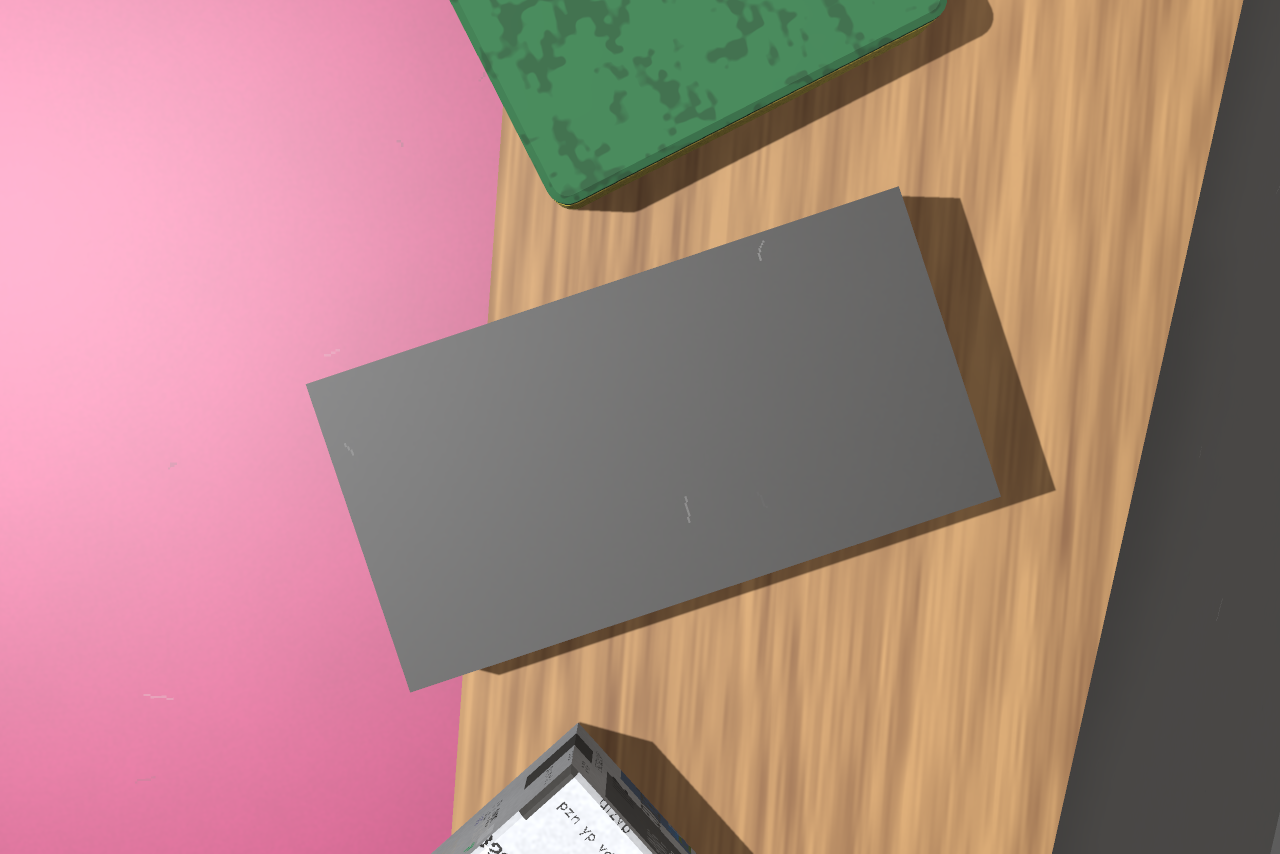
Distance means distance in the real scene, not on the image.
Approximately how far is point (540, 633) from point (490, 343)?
0.038m

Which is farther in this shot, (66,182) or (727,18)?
(66,182)

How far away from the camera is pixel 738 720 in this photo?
0.411 meters

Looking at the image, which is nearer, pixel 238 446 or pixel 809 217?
pixel 809 217

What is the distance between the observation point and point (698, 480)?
0.374 meters

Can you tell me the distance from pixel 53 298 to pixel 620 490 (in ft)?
0.302

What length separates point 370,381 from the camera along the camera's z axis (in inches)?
14.70

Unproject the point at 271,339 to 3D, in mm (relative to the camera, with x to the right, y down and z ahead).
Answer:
(-52, -12, 411)

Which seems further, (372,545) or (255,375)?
(255,375)

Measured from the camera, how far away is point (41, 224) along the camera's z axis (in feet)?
1.347

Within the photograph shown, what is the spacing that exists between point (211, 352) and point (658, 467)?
0.245ft

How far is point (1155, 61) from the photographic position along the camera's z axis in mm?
407

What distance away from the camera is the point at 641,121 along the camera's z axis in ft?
1.240

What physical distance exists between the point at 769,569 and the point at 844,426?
0.068 ft

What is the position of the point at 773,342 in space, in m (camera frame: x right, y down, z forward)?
(0.017, -0.011, 0.373)

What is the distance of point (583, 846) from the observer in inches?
14.75

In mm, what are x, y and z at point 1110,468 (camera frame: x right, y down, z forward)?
(66, 6, 410)

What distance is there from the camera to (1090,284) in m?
0.408

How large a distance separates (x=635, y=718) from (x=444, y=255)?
71 mm

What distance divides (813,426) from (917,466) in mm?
14

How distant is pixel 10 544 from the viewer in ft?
1.354
